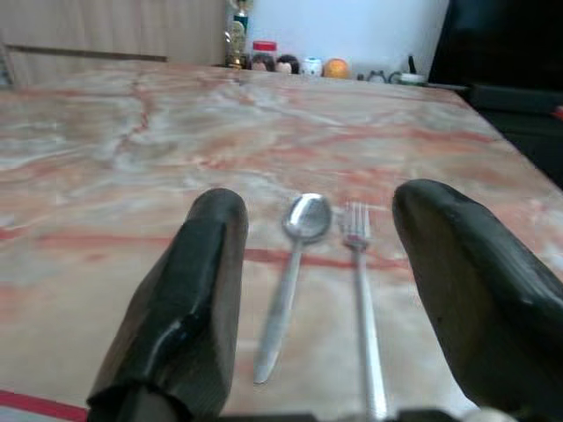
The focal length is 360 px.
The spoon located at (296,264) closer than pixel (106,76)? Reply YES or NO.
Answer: YES
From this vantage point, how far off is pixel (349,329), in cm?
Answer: Roughly 23.9 centimetres from the viewpoint.
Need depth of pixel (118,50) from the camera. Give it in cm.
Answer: 108.9 centimetres or so.
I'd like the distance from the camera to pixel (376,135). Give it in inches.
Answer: Roughly 22.5 inches.
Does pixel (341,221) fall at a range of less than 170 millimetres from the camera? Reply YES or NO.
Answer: NO
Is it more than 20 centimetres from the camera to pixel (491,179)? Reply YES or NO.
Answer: YES
